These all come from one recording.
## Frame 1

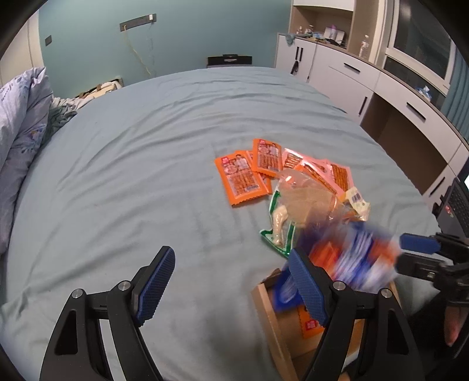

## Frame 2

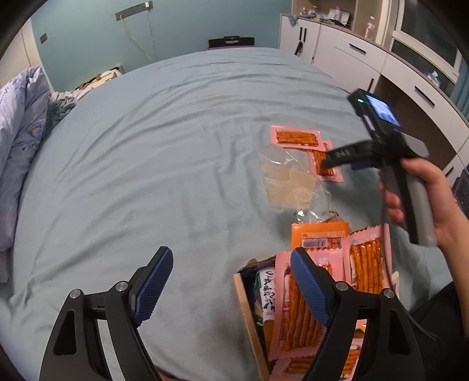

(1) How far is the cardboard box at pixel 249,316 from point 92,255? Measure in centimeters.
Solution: 25.1
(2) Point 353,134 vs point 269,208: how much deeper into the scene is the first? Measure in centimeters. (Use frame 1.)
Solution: 15.0
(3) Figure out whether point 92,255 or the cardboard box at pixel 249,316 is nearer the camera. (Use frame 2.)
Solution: cardboard box at pixel 249,316
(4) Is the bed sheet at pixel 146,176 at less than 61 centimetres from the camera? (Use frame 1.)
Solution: yes
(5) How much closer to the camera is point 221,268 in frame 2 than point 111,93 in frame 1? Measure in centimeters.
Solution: 40.7
